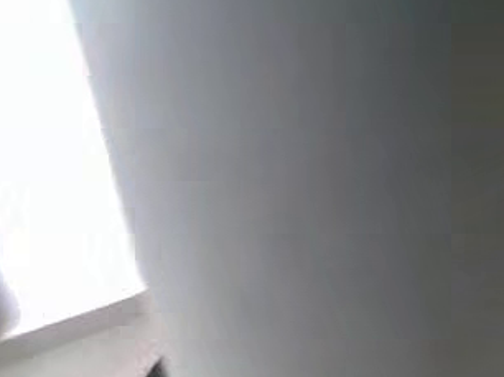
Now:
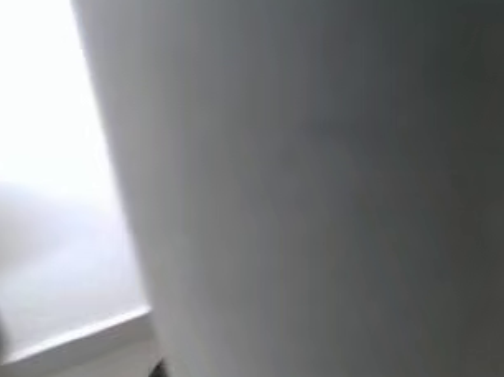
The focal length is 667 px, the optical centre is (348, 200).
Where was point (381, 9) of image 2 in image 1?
out of view
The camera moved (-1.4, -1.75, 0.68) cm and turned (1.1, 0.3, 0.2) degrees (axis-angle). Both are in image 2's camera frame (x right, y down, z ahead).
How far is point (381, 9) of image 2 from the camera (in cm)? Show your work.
In image 1: out of view, so can't triangulate
Depth ≈ 4.8 cm
